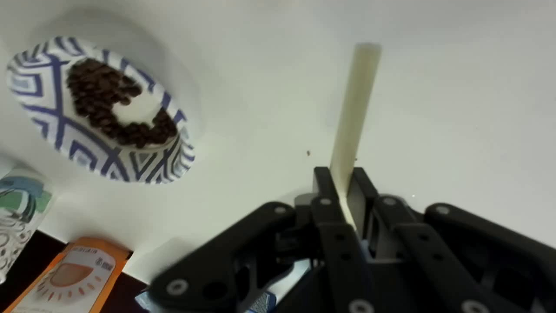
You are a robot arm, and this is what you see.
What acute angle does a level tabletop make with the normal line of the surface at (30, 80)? about 28°
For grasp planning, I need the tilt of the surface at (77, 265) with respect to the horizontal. about 87°
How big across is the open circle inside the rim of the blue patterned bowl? about 5.3 in
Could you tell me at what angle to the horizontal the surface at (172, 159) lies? about 62°
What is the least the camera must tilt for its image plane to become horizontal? about 46°
